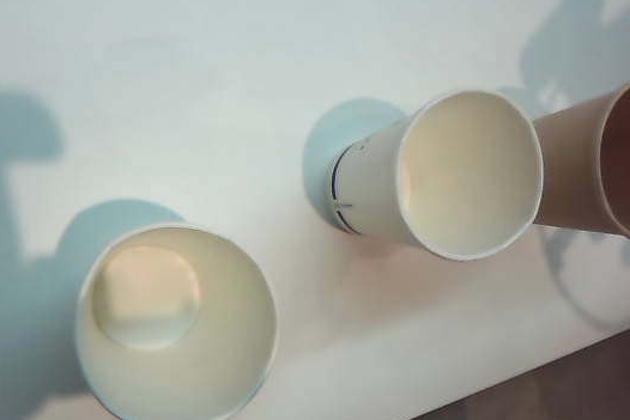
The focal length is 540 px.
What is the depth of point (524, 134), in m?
0.234
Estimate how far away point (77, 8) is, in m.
0.248
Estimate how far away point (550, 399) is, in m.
1.329
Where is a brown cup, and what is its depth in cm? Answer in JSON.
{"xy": [586, 137], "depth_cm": 24.2}
